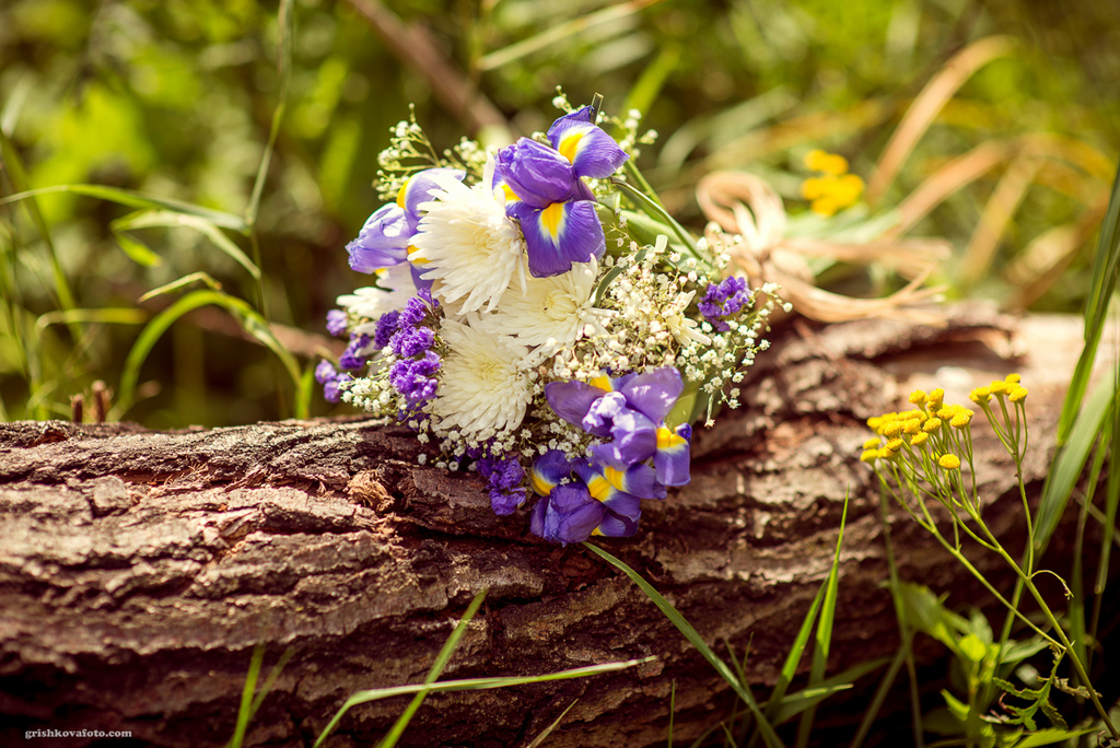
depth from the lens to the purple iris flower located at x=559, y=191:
38 cm.
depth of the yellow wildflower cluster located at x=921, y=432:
39 cm.
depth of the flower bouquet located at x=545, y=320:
41 cm.
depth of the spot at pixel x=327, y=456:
42 cm.
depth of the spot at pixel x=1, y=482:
38 cm.
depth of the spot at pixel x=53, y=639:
33 cm.
